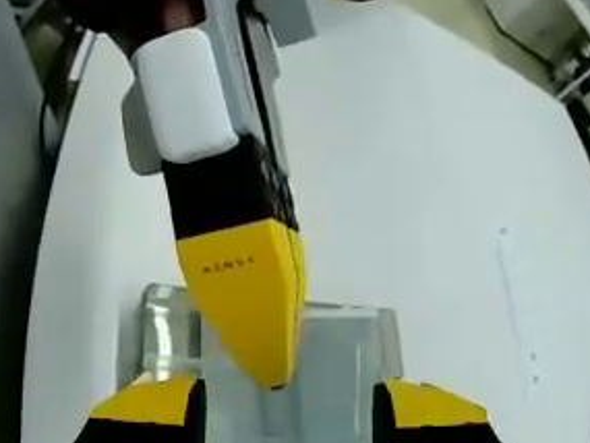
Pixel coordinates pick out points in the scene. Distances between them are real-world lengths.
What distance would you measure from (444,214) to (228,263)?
1.628 feet

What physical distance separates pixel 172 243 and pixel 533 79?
3820 millimetres

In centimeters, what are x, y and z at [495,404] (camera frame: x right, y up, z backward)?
(24.3, -22.7, -46.2)

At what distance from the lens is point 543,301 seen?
1.972 feet

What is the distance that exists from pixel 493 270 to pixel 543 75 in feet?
12.711

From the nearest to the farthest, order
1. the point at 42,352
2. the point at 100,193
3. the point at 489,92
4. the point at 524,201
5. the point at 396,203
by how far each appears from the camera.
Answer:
the point at 42,352 < the point at 100,193 < the point at 396,203 < the point at 524,201 < the point at 489,92

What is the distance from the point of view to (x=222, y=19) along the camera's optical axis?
0.102 m

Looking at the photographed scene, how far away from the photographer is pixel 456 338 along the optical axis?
1.553ft

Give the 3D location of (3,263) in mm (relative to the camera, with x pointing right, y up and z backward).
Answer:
(-227, -37, -286)

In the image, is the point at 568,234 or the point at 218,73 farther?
the point at 568,234

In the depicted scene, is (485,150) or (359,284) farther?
(485,150)

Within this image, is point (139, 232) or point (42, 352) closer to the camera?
point (42, 352)

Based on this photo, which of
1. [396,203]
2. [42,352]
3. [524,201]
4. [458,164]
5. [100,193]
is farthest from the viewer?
[524,201]

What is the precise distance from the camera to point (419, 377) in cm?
42.4

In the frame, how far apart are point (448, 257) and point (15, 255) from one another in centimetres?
47.3

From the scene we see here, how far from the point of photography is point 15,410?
25.9cm

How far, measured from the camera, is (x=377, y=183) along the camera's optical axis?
20.34 inches

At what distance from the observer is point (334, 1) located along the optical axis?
144 mm

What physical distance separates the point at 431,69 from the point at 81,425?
73.7 cm

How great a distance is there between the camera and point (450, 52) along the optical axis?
80.1 cm

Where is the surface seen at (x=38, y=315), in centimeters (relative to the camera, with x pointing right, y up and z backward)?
(-18.8, -7.3, -27.8)

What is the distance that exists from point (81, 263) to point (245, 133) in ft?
0.868

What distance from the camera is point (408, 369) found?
423 millimetres
